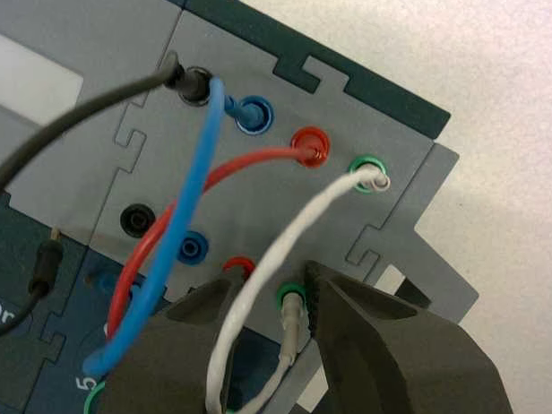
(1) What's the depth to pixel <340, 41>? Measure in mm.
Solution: Its depth is about 208mm.
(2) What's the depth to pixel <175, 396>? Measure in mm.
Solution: Its depth is about 67mm.
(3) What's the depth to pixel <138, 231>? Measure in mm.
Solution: Its depth is about 149mm.
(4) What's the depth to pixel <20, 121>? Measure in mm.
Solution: Its depth is about 142mm.
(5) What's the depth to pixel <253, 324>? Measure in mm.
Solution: Its depth is about 158mm.
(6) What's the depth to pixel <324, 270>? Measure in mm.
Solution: Its depth is about 128mm.
